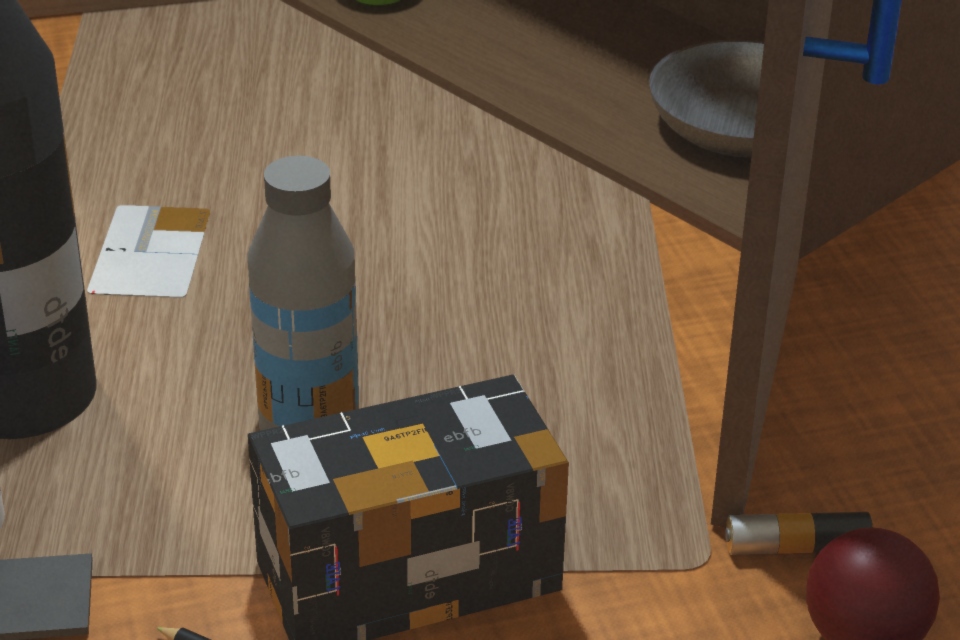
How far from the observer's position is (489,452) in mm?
854

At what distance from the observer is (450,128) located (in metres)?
1.216

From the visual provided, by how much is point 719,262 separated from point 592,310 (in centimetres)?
8.7

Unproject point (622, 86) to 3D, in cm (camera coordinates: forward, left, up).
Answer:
(124.4, -8.9, 14.6)

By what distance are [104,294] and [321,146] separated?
187mm

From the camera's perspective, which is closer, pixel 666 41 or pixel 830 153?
pixel 830 153

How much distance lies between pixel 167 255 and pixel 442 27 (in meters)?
0.294

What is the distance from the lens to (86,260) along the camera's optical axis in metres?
1.098

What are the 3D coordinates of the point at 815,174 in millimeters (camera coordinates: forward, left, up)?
(1080, -182, 79)

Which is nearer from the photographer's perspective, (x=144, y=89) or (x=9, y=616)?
(x=9, y=616)

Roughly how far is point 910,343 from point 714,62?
0.263m

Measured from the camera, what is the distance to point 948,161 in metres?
1.187

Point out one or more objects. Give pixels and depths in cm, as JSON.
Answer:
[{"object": "ball", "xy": [872, 588], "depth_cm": 83.2}, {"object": "battery", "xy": [789, 531], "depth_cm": 90.8}]

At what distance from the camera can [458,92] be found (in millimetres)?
1244

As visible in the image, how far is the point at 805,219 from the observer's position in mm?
1095

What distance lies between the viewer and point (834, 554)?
84.8 centimetres

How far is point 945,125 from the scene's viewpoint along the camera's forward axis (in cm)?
116.3

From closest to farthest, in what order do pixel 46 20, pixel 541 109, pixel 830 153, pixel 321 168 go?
pixel 321 168, pixel 830 153, pixel 541 109, pixel 46 20
